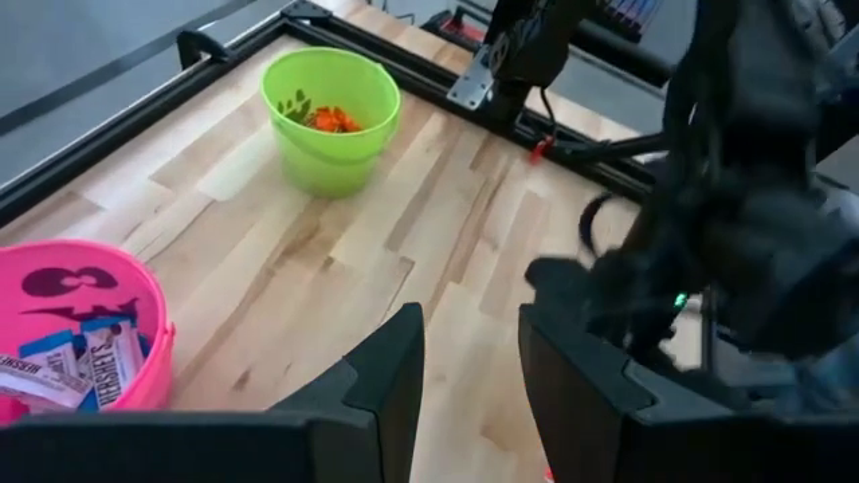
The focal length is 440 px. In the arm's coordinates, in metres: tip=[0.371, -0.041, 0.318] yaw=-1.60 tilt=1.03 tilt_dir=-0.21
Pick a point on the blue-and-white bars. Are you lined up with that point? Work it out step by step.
Blue-and-white bars: pixel (74, 357)
Going straight down, the gripper lands: below the image
Gap right in the image ≈ -0.219 m
Gap up in the image ≈ 0.084 m
Image right, in the arm's axes = (cos(yaw), sin(yaw)) = (cos(-1.60), sin(-1.60)) = (-0.029, -1.000)
Image up, in the arm's axes = (-sin(yaw), cos(yaw)) = (1.000, -0.029)
Move = gap right * image right + gap up * image up = -0.219 * (-0.029, -1.000) + 0.084 * (1.000, -0.029) = (0.090, 0.217) m
Goal = tip + move = (0.371, -0.041) + (0.090, 0.217) = (0.461, 0.176) m
Length of the move = sqrt(0.090^2 + 0.217^2) = 0.235 m
Lined up (within 0.02 m)? 0.235 >= 0.02, so no
